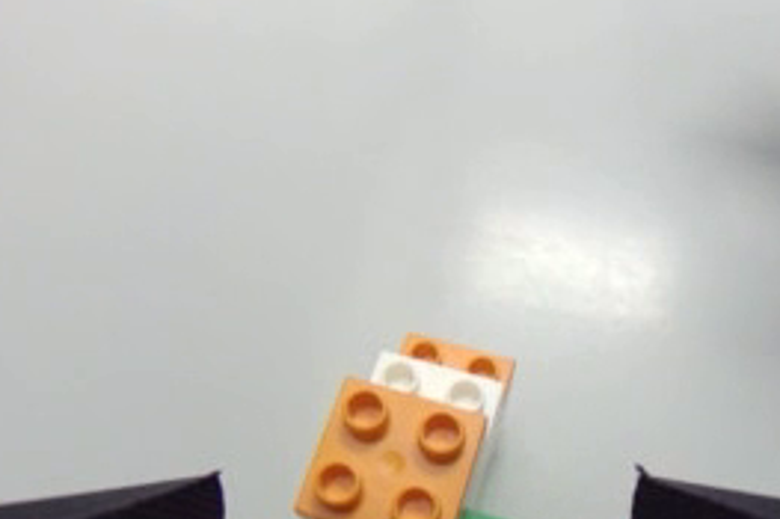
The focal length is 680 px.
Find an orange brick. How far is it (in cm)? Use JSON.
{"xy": [390, 470], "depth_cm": 13.1}
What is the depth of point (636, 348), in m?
0.223
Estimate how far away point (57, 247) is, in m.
0.259
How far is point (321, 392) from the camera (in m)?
0.222
